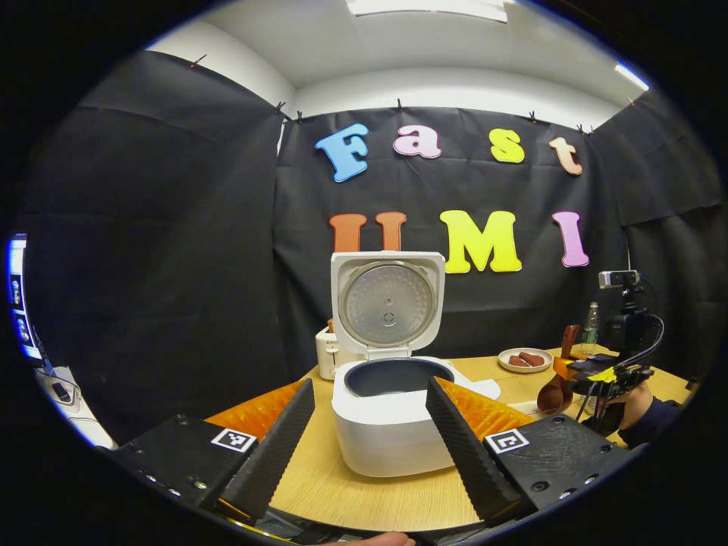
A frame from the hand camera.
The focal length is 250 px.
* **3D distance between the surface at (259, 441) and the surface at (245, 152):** 110.6 cm.
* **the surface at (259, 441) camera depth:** 6.8 cm.
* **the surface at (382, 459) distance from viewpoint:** 21.3 cm.
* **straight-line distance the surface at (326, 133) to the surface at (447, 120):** 62.4 cm.
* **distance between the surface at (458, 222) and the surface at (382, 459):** 97.2 cm.
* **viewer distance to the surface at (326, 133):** 103.4 cm.
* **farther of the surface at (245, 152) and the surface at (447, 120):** The surface at (447, 120).
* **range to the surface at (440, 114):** 94.7 cm.
